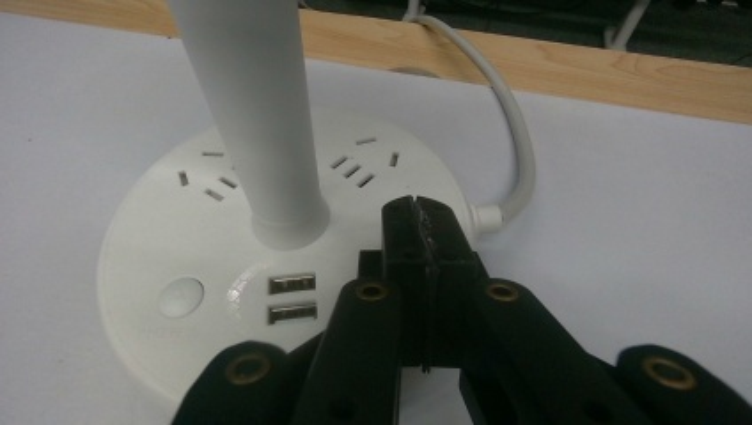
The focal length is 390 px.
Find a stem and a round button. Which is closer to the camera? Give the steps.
Stem: pixel (256, 114), depth ≈ 7.9 cm
Round button: pixel (180, 296), depth ≈ 10.7 cm
Comparison: 7.9 < 10.7
Closer: stem
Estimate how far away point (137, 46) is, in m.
0.233
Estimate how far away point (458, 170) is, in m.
0.177
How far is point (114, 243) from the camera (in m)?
0.117
